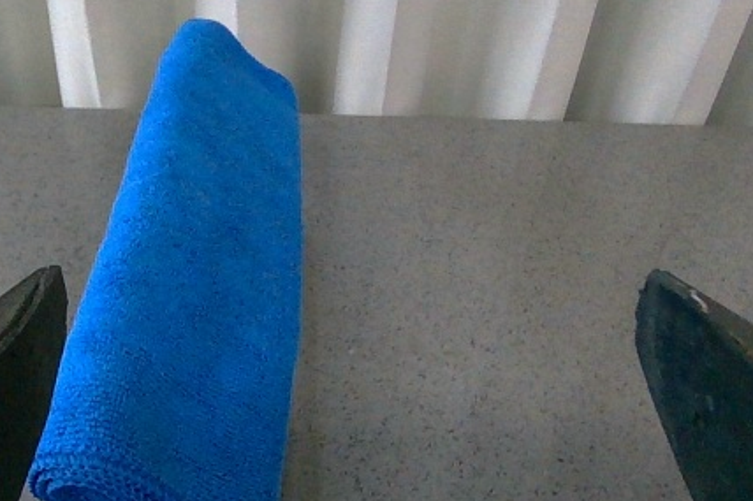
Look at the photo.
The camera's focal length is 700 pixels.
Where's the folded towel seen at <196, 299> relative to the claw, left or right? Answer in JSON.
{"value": "left"}

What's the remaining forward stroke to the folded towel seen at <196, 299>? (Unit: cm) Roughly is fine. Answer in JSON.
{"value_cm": 17}

